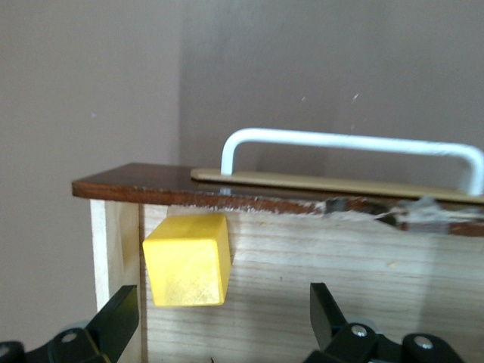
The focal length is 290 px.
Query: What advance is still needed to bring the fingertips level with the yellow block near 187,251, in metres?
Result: 0.024 metres
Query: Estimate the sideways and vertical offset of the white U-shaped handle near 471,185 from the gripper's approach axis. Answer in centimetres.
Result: right: 16.0 centimetres, then up: 5.4 centimetres
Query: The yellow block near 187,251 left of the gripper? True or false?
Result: true
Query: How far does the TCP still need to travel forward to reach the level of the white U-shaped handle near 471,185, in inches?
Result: 1.2 inches
